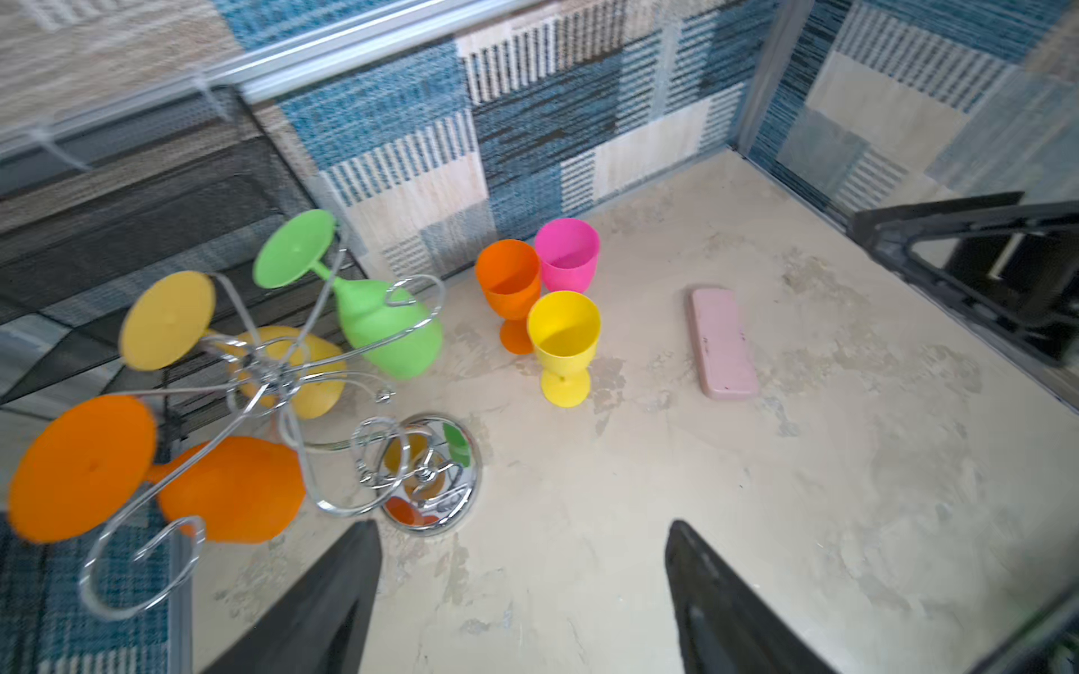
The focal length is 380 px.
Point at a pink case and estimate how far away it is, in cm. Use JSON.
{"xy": [725, 366], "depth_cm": 53.0}
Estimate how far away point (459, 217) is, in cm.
63.3
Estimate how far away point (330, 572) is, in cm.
7.6
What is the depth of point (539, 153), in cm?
61.6
